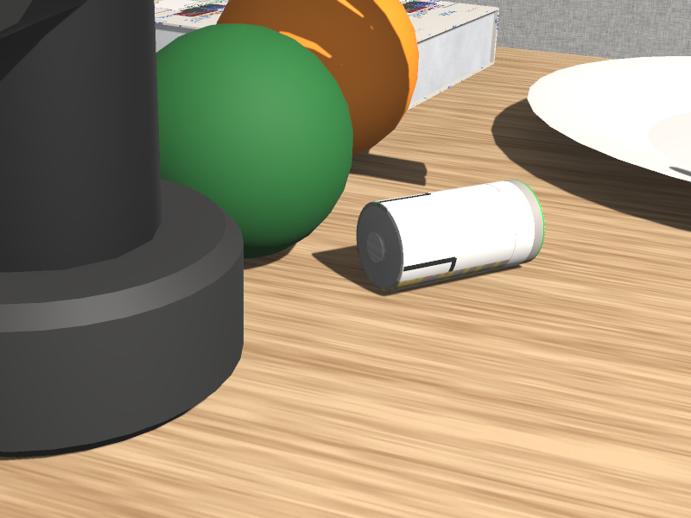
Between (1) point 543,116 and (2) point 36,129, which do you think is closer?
(2) point 36,129

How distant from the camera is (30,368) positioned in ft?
0.649

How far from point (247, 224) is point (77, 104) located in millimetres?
84

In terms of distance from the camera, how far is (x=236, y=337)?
0.237 m

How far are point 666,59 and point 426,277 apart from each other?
298mm

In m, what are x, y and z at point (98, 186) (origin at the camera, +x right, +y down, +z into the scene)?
(-0.051, -0.015, 0.210)

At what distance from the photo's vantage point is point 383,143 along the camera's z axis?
428 mm

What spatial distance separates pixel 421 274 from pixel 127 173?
0.098 m

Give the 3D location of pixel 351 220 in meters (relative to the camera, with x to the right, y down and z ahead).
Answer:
(0.002, -0.013, 0.343)

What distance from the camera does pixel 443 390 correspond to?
0.791 feet

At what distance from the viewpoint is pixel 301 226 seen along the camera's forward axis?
11.35 inches

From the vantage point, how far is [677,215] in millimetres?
360

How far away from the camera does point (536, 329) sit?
0.895ft

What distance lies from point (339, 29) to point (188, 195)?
0.125m

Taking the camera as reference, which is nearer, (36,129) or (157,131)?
(36,129)

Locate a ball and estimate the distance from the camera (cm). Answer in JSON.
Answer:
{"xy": [254, 130], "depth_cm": 26.8}

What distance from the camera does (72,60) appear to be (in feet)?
0.648

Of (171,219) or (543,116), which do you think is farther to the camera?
(543,116)
